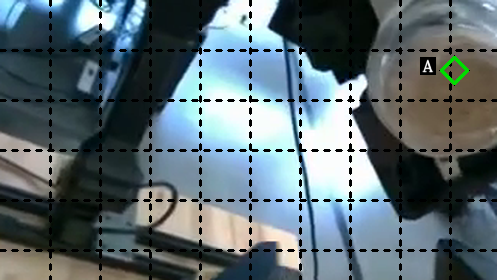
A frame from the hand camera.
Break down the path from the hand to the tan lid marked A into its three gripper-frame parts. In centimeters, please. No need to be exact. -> 2 to the right, then 4 up, then 1 forward
